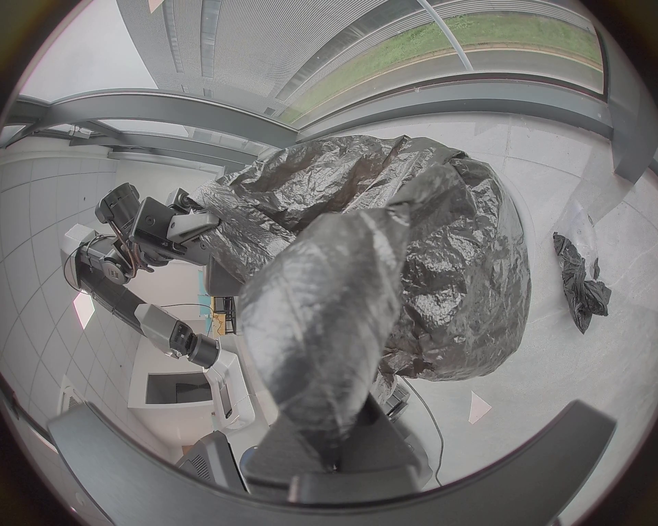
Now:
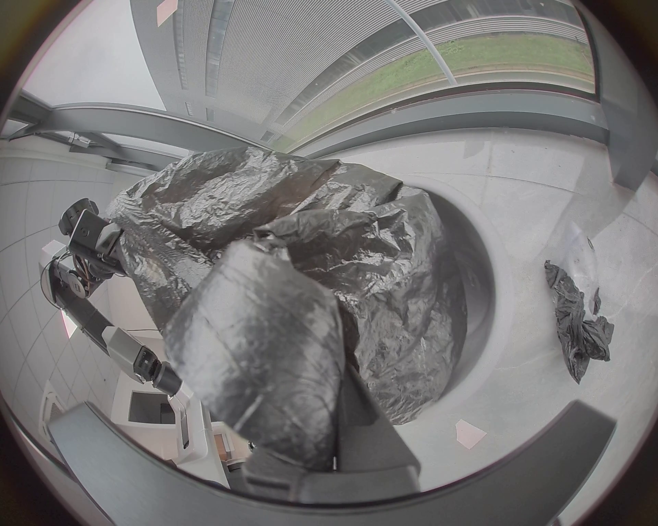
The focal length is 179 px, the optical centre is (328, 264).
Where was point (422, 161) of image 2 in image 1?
[444, 138]
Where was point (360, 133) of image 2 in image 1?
[382, 108]
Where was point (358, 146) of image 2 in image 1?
[378, 121]
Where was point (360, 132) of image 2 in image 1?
[382, 108]
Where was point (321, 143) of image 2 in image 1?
[338, 118]
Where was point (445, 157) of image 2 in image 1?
[466, 137]
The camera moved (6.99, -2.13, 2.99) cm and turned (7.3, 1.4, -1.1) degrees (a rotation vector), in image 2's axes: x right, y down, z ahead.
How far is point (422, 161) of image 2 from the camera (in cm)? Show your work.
Same point in image 1: (444, 138)
Lens distortion: too large to triangulate
Depth ≈ 35.6 cm
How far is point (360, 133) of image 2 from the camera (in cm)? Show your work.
Same point in image 1: (382, 108)
Lens distortion: too large to triangulate
Depth ≈ 48.7 cm
